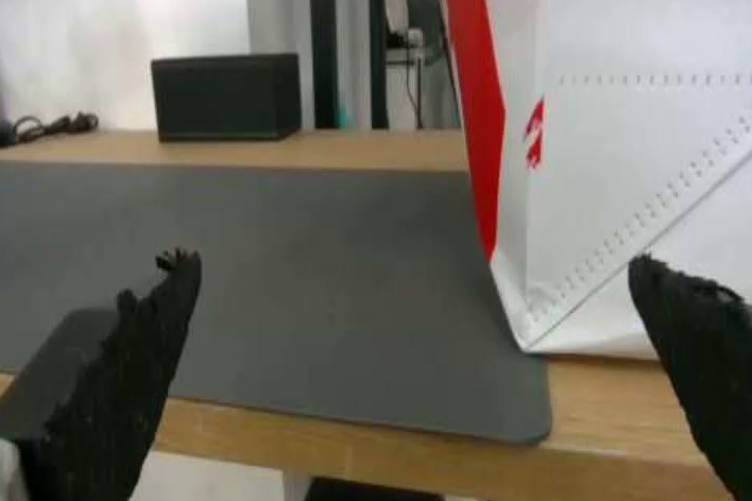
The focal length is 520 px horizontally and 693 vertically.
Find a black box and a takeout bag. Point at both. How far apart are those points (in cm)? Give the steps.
Black box: pixel (214, 97), depth ≈ 78.1 cm
Takeout bag: pixel (667, 49), depth ≈ 20.7 cm
Gap across the image ≈ 38.6 cm
Depth gap = 78.1 − 20.7 = 57.4 cm
Total distance = √(gap across the image² + depth gap²) = √(38.6² + 57.4²) = 69.2 cm
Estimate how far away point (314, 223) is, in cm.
45.4
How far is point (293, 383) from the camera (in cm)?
25.0
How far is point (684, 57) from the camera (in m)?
0.206
